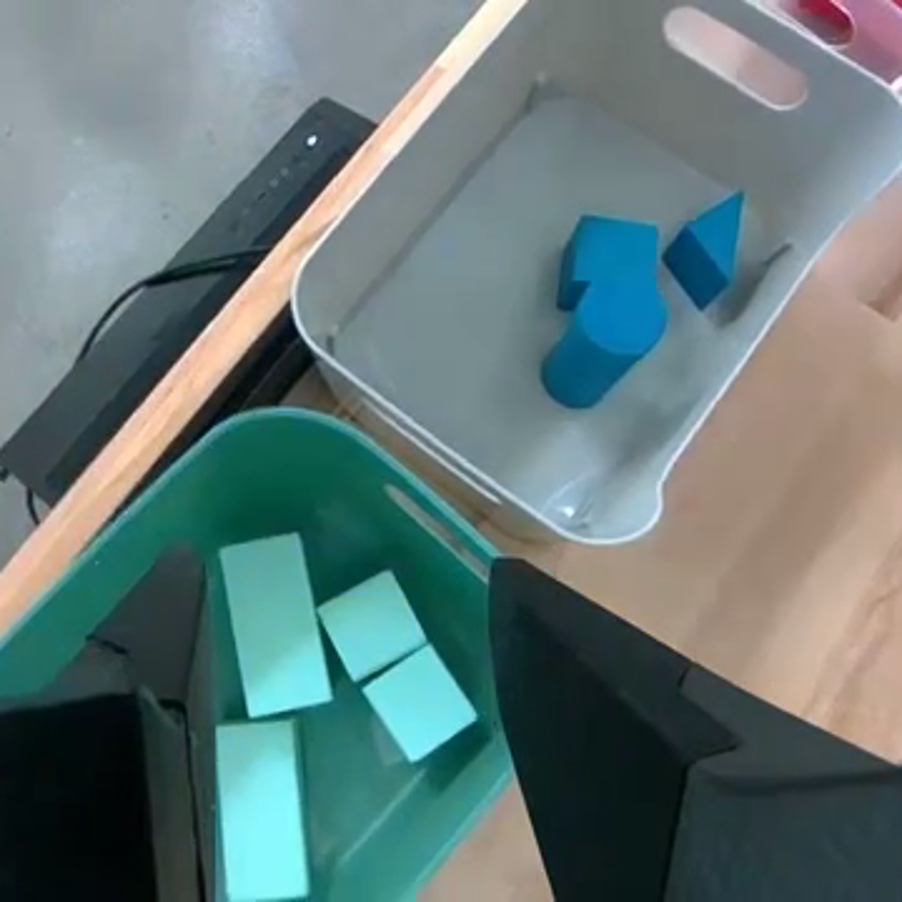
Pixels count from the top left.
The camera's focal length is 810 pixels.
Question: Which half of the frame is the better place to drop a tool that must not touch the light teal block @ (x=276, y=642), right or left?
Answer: right

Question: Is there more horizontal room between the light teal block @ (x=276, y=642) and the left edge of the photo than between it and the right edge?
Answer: no

